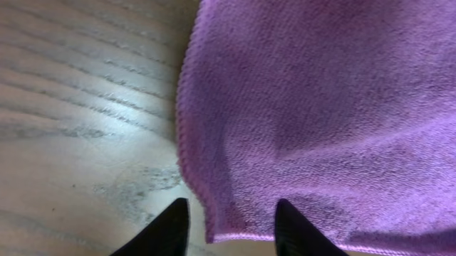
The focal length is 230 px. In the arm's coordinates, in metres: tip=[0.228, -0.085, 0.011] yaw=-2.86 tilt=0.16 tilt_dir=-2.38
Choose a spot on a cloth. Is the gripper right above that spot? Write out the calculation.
Cloth: at (317, 92)
Spot straight below the gripper: (223, 187)
Error right in the picture: about 0.042 m
Error up in the picture: about 0.044 m
Picture right, in the arm's axes = (cos(yaw), sin(yaw)) = (cos(-2.86), sin(-2.86)) = (-0.961, -0.278)
Picture up, in the arm's axes = (-sin(yaw), cos(yaw)) = (0.278, -0.961)
Move = error right * picture right + error up * picture up = 0.042 * (-0.961, -0.278) + 0.044 * (0.278, -0.961) = (-0.028, -0.054) m
New position = tip + move = (0.228, -0.085) + (-0.028, -0.054) = (0.200, -0.139) m
Distance to move = sqrt((-0.028)^2 + (-0.054)^2) = 0.061 m
Lined up (within 0.02 m)? 0.061 >= 0.02, so no
